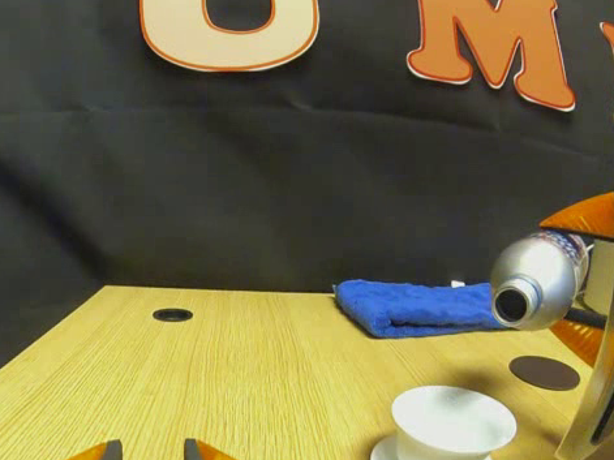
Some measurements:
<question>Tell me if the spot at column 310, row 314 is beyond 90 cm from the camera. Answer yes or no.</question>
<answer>no</answer>
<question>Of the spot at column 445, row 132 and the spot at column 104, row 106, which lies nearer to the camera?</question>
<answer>The spot at column 104, row 106, it seems.</answer>
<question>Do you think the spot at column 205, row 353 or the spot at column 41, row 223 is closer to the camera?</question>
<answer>Closer: the spot at column 205, row 353</answer>
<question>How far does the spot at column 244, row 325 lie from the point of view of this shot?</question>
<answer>Close to 53.2 cm.</answer>
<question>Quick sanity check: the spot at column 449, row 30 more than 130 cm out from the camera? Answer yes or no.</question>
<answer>no</answer>
